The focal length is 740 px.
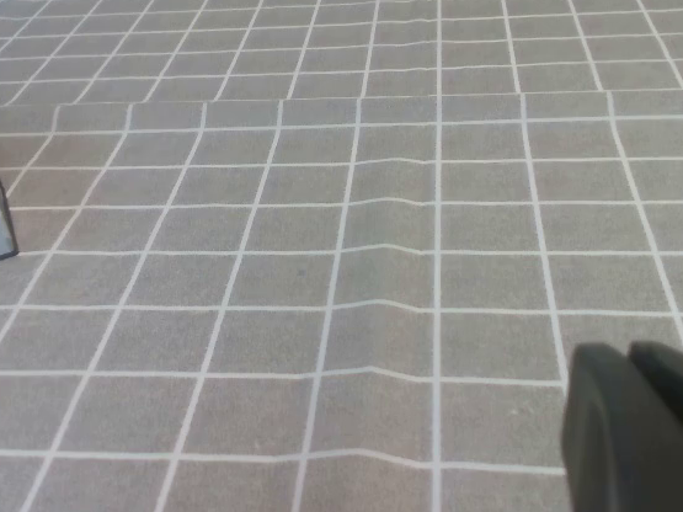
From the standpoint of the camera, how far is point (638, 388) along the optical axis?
0.096 meters

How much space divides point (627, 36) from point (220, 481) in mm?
412

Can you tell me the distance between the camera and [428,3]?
59.1 centimetres

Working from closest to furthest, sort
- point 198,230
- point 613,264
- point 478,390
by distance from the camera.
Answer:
point 478,390
point 613,264
point 198,230

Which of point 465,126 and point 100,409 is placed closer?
point 100,409

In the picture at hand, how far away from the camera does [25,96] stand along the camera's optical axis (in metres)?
0.525

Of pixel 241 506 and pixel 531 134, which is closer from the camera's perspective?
pixel 241 506

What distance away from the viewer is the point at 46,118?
19.52 inches

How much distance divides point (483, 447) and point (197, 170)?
0.791ft

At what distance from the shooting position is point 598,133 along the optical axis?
1.388ft

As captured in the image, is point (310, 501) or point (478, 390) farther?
point (478, 390)

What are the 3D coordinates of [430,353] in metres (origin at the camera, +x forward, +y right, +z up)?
(0.306, 0.036, -0.040)

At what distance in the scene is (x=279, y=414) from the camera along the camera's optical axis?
11.35 inches

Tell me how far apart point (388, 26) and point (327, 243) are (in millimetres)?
260

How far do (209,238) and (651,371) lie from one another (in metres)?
0.298

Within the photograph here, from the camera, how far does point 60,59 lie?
1.866ft

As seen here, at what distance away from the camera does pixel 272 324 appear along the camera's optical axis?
0.327m

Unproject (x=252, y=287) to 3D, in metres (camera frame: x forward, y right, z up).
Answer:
(0.347, -0.041, -0.015)

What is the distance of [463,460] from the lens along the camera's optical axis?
26.5 centimetres

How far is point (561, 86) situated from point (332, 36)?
0.587ft

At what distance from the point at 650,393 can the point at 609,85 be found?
409 millimetres

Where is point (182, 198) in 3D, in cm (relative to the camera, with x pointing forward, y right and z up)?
(41.0, -8.7, 3.1)

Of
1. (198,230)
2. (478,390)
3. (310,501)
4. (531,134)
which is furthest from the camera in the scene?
(531,134)
